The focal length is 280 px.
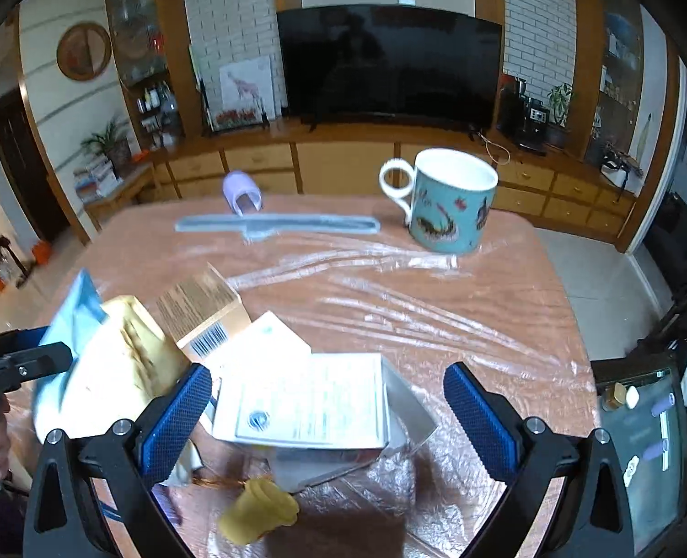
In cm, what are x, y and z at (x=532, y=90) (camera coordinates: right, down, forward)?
(126.5, -125.8, 122.8)

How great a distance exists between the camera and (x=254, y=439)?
0.112 metres

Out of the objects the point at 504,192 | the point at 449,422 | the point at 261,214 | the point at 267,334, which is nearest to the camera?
the point at 449,422

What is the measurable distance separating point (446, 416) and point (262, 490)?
0.127 metres

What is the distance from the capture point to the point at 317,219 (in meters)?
0.322

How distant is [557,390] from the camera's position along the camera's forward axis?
0.549ft

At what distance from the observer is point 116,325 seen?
0.132 m

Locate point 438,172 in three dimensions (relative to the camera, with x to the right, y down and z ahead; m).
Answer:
(0.088, -0.098, 0.236)

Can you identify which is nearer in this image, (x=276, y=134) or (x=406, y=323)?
(x=406, y=323)

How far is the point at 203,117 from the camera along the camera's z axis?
166.1 centimetres

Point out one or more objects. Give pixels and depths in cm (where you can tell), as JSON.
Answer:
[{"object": "yellow wrapper", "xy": [115, 366], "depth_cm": 11.7}, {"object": "white box", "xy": [311, 407], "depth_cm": 12.3}, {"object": "blue packet", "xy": [76, 306]}, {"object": "purple roll", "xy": [242, 192]}, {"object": "teal patterned mug", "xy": [449, 199], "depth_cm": 23.0}, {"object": "tan carton", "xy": [202, 311], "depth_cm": 17.9}]

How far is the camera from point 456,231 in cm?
25.1

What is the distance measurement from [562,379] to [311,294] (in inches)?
9.31

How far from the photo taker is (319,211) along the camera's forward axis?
33.3 cm

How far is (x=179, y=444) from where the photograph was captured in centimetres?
7.0

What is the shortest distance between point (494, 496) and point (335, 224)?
0.298 metres

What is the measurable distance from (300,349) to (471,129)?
5.768 ft

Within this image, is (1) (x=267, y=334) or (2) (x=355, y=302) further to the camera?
(2) (x=355, y=302)
